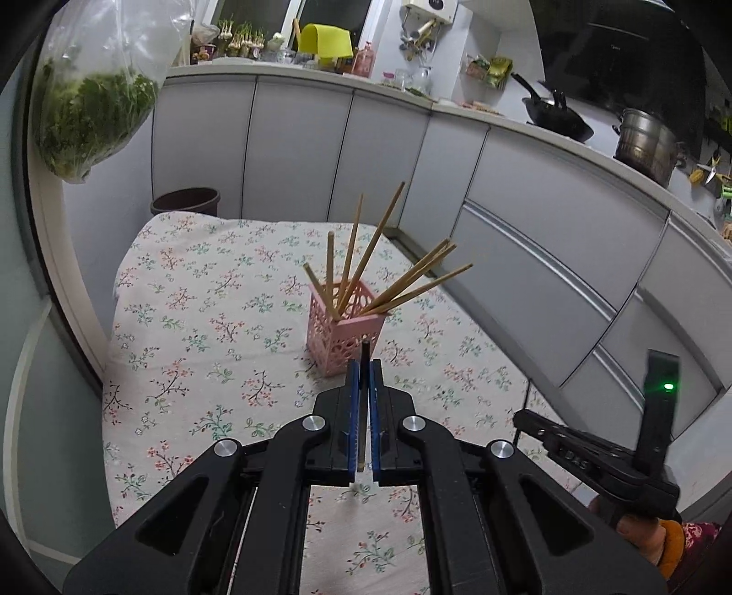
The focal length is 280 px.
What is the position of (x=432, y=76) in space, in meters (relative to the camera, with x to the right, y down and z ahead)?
(0.414, -1.419, 1.337)

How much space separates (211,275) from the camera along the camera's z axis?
0.443 metres

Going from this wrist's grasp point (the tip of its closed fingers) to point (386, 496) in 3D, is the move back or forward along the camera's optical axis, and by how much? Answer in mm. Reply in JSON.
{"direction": "forward", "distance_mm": 106}

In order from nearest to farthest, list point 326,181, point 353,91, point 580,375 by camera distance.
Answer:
point 580,375
point 353,91
point 326,181

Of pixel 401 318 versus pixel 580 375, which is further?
pixel 580 375

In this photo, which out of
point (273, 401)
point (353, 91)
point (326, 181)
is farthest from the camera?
point (326, 181)

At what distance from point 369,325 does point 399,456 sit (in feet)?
0.817

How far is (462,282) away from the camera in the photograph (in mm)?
1105

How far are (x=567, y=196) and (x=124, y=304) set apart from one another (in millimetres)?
1059

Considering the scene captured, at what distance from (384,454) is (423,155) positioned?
1369 millimetres

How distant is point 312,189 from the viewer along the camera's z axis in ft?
3.743

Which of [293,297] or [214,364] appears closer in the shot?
[214,364]

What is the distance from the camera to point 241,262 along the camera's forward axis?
495 mm

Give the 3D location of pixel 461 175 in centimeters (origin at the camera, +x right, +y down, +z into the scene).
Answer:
(38.1, -50.2, 102.2)

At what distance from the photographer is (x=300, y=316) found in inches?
16.81

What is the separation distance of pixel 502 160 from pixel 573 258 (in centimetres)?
42.8

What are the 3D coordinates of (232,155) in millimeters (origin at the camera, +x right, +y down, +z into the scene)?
(-518, -555, 895)

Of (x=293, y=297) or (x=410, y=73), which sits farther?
(x=410, y=73)

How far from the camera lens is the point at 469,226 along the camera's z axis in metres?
1.028

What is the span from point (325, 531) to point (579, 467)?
21.8 centimetres

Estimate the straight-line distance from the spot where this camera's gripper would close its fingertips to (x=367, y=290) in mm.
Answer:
228

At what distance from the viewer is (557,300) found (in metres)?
0.729

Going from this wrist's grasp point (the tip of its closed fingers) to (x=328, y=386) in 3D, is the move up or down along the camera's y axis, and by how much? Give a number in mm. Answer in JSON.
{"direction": "down", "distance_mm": 74}

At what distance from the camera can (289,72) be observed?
764mm

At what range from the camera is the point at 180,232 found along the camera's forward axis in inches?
19.11

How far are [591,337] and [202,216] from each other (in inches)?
42.31

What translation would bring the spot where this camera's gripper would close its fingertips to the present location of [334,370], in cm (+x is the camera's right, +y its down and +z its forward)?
(-4.1, 5.5, 22.2)
